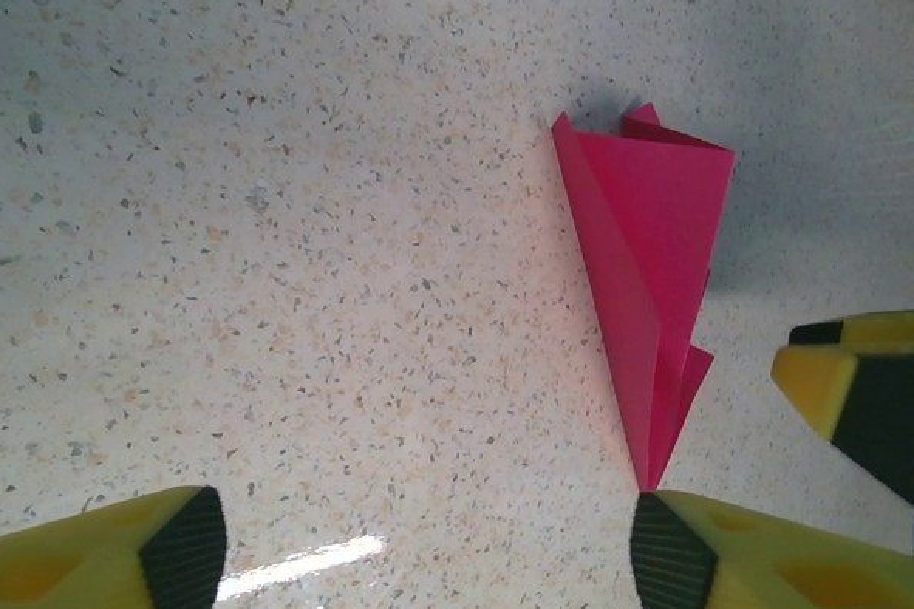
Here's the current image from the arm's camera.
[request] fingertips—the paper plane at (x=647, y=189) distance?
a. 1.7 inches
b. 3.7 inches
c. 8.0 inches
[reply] c.
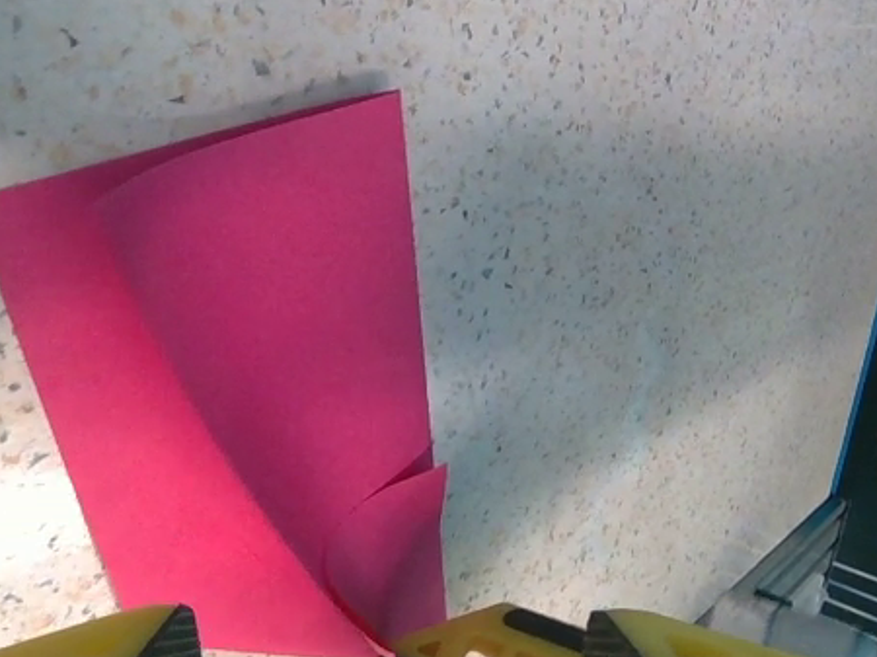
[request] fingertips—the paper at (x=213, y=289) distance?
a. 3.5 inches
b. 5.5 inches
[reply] a.
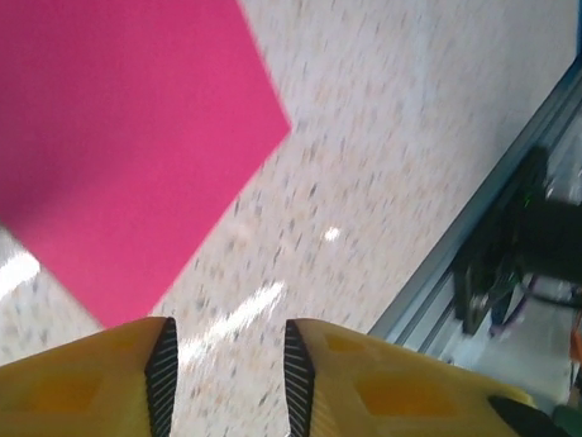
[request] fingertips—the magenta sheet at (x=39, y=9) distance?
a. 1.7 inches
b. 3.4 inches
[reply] b.
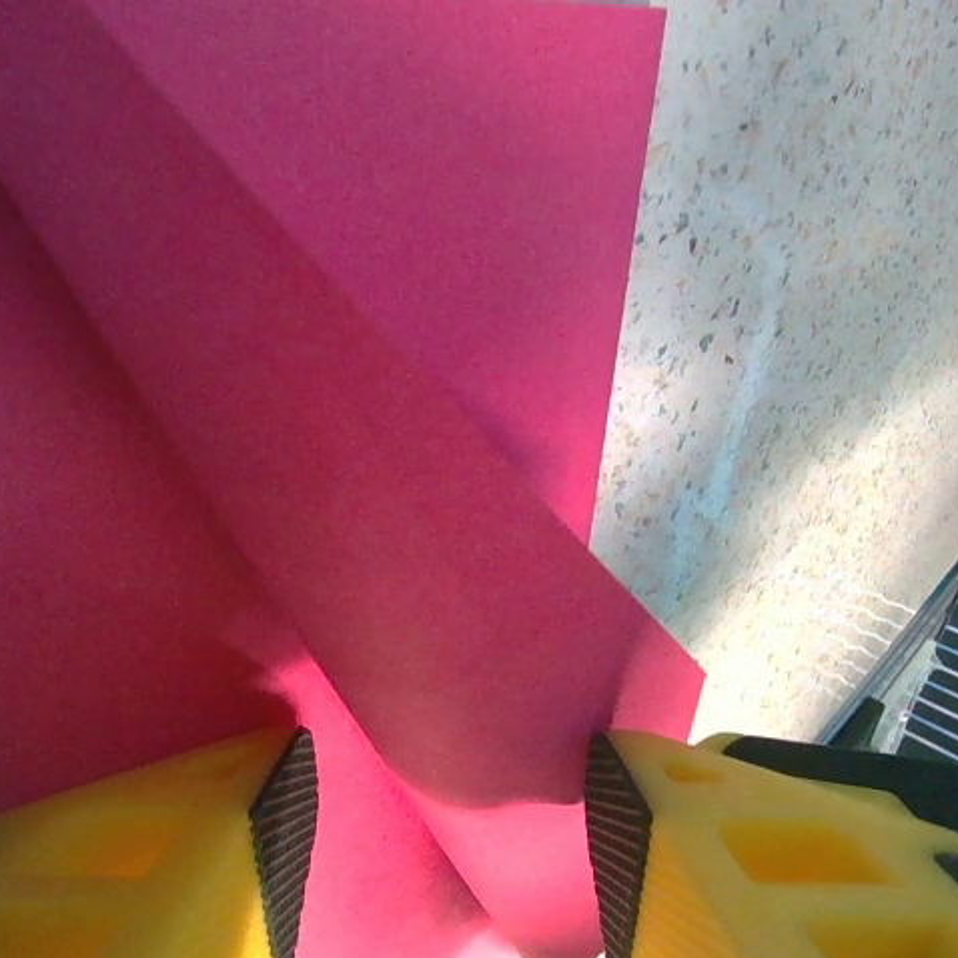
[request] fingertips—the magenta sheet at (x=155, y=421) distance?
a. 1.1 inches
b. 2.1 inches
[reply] b.
